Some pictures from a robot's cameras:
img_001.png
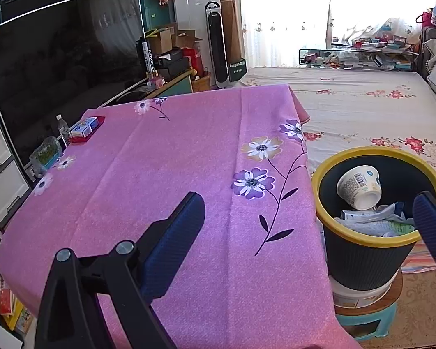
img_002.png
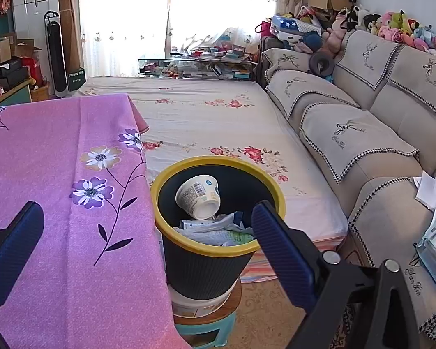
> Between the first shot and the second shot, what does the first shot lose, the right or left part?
right
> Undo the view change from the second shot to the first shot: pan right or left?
right
